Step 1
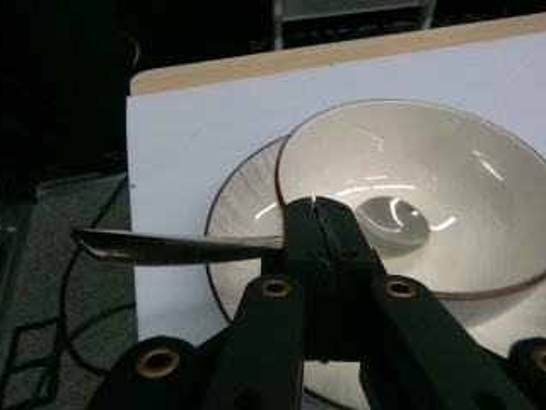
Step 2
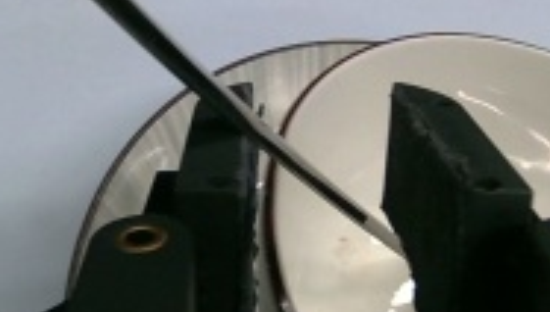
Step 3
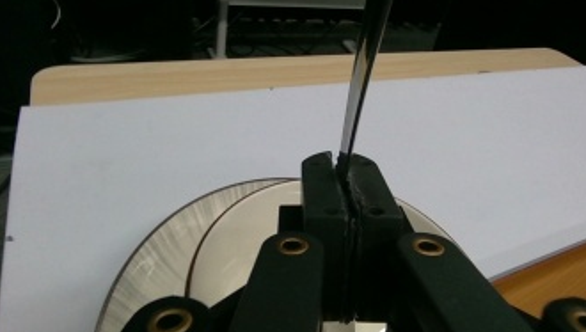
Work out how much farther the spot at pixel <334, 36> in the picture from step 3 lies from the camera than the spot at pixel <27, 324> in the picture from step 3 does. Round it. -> 78 in
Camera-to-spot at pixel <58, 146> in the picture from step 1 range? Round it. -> 47 in
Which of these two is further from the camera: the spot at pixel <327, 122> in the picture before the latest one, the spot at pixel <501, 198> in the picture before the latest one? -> The spot at pixel <327, 122> in the picture before the latest one
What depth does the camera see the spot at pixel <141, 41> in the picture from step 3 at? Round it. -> 54 in
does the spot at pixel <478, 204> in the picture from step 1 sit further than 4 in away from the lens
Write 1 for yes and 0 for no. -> 1
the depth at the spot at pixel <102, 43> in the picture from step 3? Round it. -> 54 in
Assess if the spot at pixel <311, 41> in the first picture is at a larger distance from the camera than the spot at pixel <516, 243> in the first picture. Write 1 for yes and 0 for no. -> 1
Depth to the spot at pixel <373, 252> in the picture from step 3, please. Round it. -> 3 in
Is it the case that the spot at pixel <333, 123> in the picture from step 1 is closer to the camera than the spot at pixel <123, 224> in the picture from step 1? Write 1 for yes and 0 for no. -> 1
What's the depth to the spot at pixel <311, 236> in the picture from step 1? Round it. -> 4 in
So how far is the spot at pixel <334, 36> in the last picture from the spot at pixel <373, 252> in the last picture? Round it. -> 88 in
